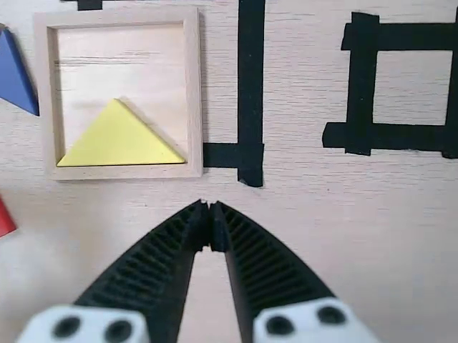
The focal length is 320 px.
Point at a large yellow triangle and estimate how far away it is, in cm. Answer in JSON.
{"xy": [119, 140], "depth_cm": 23.9}
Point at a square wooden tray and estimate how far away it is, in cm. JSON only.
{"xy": [192, 86], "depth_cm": 23.5}
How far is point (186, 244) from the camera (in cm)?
10.8
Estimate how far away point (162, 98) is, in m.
0.241
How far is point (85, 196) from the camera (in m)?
0.256
